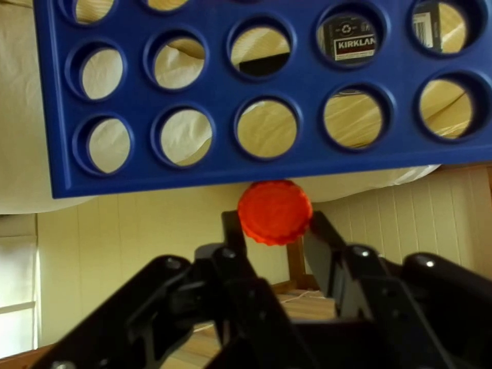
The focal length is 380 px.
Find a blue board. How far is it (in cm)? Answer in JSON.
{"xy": [489, 68], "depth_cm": 13.8}
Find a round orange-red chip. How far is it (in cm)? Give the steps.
Location: (274, 208)
Endpoints: (238, 214), (312, 211)
Span in pixels = √((312 − 238)² + (214 − 211)²) = 74 px
Physical span ≈ 3.1 cm
Depth = focal length × physical span / span in pixels = 380 × 3.1 / 74 = 15.9 cm
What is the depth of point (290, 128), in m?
1.138
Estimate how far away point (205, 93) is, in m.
0.154
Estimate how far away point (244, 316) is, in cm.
8.9
